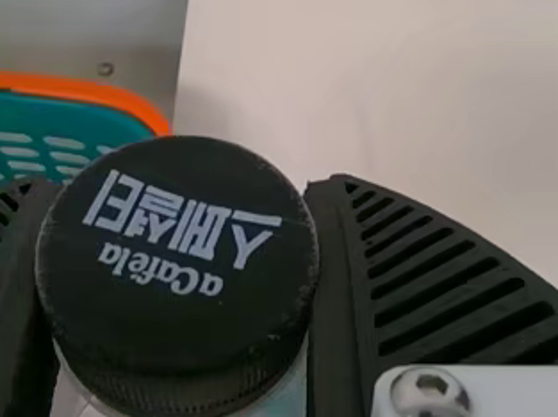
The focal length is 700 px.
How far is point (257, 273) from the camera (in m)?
0.094
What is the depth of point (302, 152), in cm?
42.9
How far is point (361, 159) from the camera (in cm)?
42.7
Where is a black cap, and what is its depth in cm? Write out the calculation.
Position in the image: (177, 250)
Edges: (38, 280), (314, 280)
Span in pixels = 314 - 38 = 276 px
Physical span ≈ 3.7 cm
Depth = focal length × physical span / span in pixels = 700 × 3.7 / 276 = 9.4 cm
